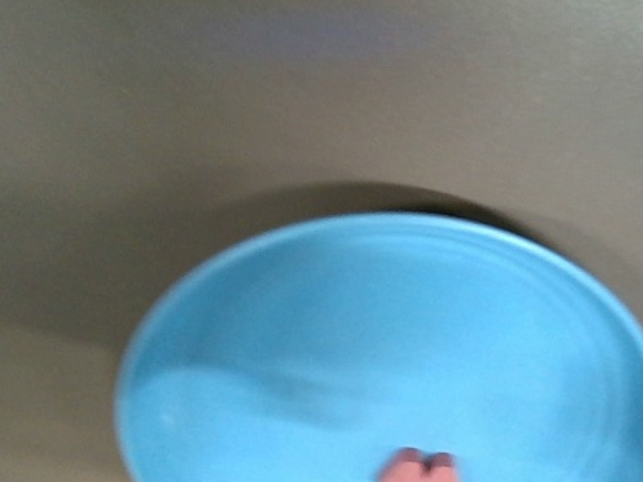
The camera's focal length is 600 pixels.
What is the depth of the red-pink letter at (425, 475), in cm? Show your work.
Real size ≈ 3.3 cm
Opposite edges: (379, 471), (459, 479)
Size in the image = √((459 − 379)² + (479 − 471)²) = 80 px
Distance from the camera = focal length × real size / size in the image = 600 × 3.3 / 80 = 24.8 cm
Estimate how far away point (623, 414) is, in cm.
22.0
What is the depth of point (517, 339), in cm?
21.0
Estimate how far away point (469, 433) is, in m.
0.235
